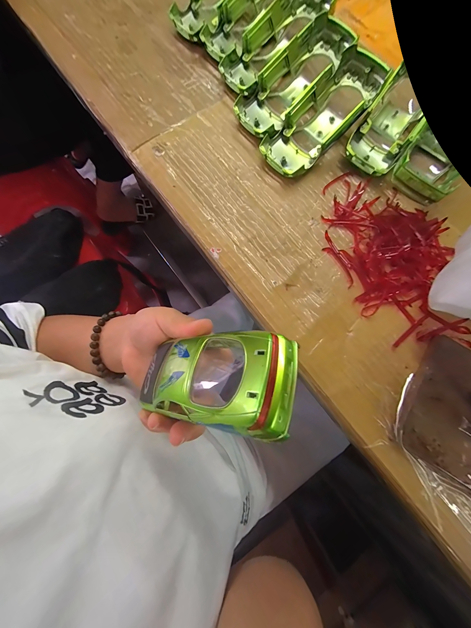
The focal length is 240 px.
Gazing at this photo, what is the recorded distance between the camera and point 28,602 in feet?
0.405

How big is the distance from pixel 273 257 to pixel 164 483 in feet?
0.729

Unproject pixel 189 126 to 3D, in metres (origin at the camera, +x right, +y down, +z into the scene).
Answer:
(-0.051, -0.207, 0.269)

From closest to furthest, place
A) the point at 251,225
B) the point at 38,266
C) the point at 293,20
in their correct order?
the point at 251,225, the point at 293,20, the point at 38,266

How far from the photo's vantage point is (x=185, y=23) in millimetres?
294

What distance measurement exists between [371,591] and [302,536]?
1.238ft

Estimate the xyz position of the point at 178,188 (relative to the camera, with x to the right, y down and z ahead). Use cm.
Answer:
(-5.8, -12.8, 25.0)

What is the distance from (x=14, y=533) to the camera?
131 mm

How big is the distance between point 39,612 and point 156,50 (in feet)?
1.615

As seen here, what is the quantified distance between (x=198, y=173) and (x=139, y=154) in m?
0.073

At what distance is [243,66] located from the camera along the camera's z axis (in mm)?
282

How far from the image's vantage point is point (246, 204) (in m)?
0.246

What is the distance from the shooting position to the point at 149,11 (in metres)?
0.310

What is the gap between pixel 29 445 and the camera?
152 mm

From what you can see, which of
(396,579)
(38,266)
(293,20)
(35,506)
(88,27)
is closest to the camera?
(35,506)

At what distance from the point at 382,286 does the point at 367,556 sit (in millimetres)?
492

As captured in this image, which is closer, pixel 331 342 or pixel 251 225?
pixel 331 342

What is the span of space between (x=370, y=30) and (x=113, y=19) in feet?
1.040

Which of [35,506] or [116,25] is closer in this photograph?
[35,506]

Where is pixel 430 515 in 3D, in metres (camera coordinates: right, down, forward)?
(0.147, 0.152, 0.183)

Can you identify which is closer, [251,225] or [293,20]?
[251,225]

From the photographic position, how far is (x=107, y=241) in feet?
3.106

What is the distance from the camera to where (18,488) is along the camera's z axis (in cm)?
13.9
